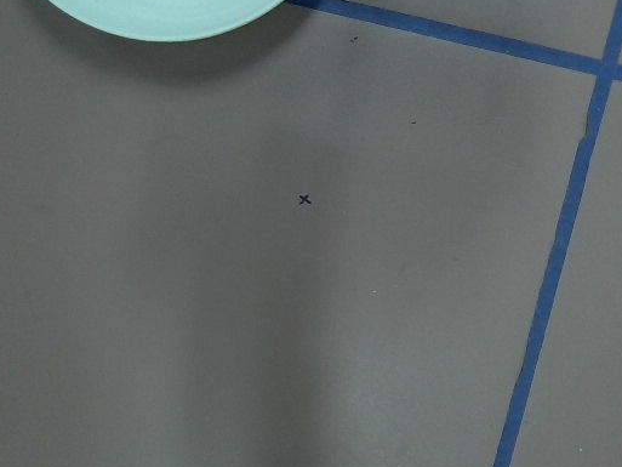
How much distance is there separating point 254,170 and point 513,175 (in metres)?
0.167

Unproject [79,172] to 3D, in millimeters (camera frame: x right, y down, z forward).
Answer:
(-152, -40, 378)

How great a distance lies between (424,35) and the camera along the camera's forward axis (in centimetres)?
35.5

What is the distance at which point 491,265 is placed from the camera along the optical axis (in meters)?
0.356

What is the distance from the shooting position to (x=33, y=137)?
14.94 inches

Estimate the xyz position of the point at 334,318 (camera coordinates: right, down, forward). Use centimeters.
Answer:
(1.5, 5.6, 36.7)

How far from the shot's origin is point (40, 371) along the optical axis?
15.16 inches

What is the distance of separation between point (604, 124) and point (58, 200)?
357 millimetres

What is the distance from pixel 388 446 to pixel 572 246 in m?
0.177

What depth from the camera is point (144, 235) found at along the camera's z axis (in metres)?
0.375

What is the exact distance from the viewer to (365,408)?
367 millimetres

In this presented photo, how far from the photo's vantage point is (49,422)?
38.6cm

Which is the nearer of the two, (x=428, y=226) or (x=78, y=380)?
(x=428, y=226)

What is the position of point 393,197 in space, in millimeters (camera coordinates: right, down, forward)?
(53, -24, 360)

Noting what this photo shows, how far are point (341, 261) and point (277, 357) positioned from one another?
0.076 metres

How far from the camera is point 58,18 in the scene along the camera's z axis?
0.375m

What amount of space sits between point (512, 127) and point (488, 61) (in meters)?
0.045

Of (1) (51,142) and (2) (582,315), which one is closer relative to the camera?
(2) (582,315)

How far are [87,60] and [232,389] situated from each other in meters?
0.236

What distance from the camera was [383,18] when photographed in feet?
1.170
